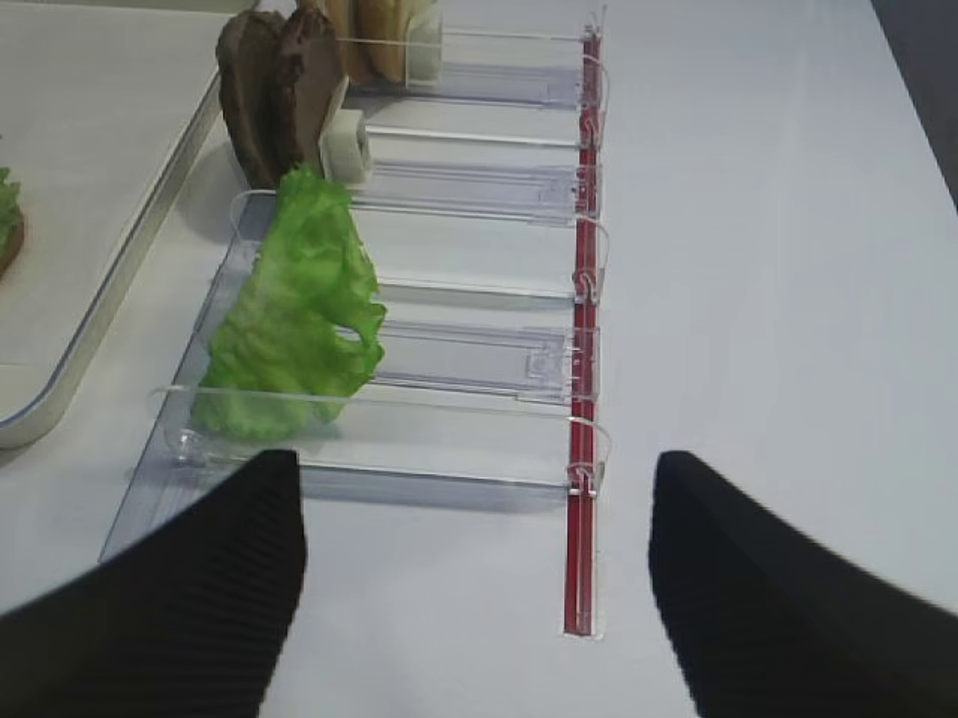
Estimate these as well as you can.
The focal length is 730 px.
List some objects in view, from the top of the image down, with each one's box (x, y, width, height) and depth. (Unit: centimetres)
1. white tray: [0, 1, 225, 448]; 44.4 cm
2. bread slice: [271, 4, 76, 173]; 34.5 cm
3. bread slice: [216, 10, 68, 178]; 34.0 cm
4. white cylindrical object: [320, 109, 53, 76]; 38.3 cm
5. green lettuce leaf: [192, 168, 194, 275]; 28.5 cm
6. green lettuce leaf: [0, 168, 22, 86]; 37.3 cm
7. bread slice: [0, 218, 25, 60]; 37.3 cm

